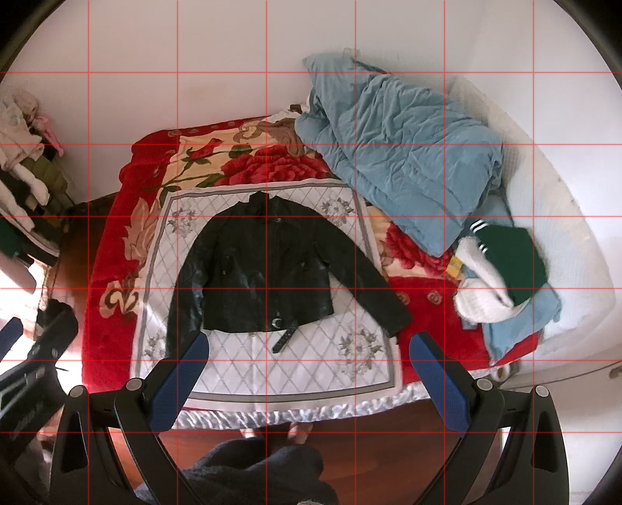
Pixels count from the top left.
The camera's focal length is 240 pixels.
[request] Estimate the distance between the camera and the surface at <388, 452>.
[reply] Approx. 0.593m.
